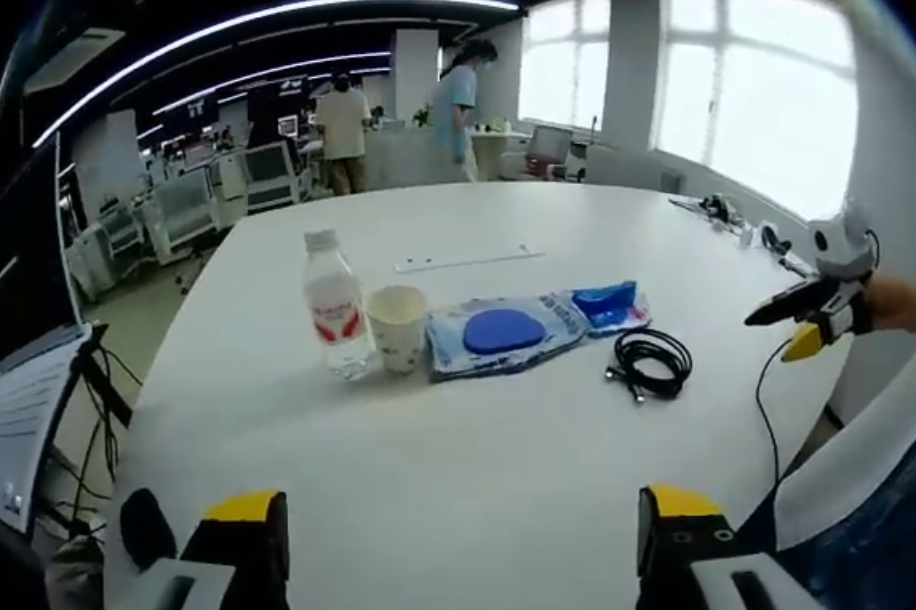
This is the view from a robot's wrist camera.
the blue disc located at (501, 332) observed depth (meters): 0.423
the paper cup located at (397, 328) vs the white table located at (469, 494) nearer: white table
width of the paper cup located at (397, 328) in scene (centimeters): 5.5
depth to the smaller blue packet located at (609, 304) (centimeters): 47.7
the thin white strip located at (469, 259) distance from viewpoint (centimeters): 60.7
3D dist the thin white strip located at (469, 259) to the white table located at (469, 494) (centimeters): 44.1
